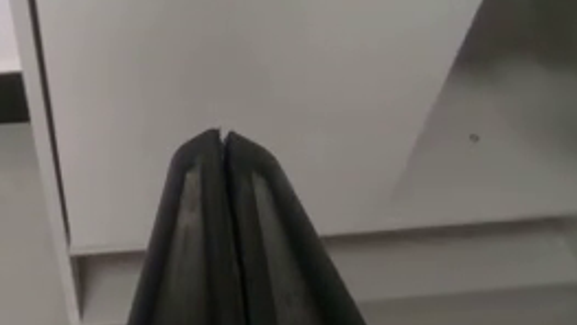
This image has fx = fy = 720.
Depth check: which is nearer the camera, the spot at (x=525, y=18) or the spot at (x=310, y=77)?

The spot at (x=310, y=77).

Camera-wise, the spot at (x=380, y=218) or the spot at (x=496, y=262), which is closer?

The spot at (x=380, y=218).

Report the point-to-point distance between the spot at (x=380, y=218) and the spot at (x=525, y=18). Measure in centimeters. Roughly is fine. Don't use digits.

Twenty-five centimetres.

